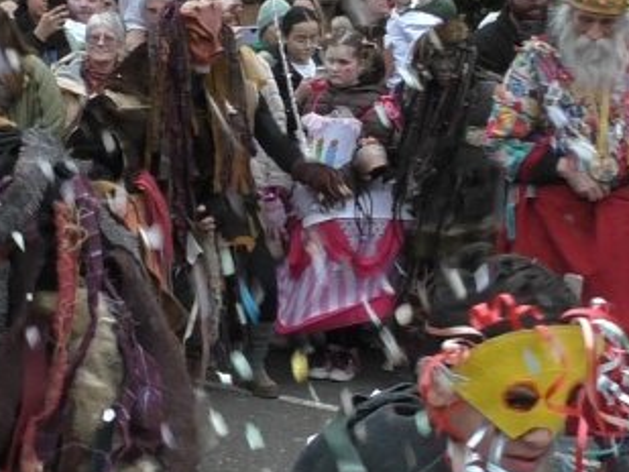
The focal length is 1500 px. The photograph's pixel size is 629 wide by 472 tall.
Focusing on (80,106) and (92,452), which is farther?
(80,106)

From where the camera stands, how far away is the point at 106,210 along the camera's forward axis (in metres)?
1.71

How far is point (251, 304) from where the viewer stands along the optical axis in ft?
24.7

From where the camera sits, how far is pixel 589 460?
3094 millimetres

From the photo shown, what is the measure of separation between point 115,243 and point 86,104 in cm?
544

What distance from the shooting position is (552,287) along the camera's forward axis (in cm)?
307

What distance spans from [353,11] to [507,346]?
7.61 meters

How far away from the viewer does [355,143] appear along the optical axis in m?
7.87

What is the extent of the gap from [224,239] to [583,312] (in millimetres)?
4354

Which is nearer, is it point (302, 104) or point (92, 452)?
point (92, 452)

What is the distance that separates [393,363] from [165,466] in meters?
6.54

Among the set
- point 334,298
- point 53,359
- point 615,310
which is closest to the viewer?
point 53,359

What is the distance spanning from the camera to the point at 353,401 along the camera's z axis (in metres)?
3.21

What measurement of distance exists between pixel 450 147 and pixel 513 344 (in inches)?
201

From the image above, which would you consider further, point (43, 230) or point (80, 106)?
point (80, 106)

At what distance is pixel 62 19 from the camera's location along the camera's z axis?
29.2 ft

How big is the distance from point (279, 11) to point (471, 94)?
6.01 feet

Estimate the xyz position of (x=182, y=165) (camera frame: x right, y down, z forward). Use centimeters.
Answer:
(-62, -33, 703)

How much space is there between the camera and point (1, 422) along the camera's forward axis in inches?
60.3

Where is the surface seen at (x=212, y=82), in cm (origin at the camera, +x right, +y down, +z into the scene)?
(-49, -74, 722)

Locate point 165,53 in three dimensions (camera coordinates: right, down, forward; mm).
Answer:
(-690, -849, 6966)

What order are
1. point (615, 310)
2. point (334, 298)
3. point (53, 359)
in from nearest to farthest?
point (53, 359), point (615, 310), point (334, 298)

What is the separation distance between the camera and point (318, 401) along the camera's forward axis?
750cm
